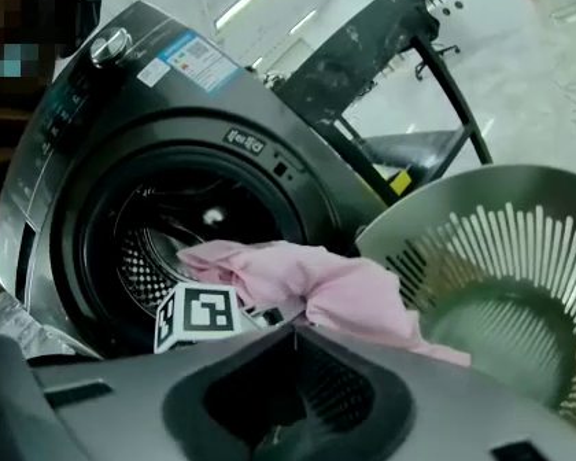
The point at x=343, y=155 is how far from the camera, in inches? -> 19.0in.
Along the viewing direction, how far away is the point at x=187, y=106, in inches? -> 9.3in.
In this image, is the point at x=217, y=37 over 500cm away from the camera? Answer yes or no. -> No.
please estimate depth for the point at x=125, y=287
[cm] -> 35.1cm.
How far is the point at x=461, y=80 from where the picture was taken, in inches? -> 48.3in.
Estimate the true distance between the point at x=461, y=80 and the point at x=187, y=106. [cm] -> 226.1cm.
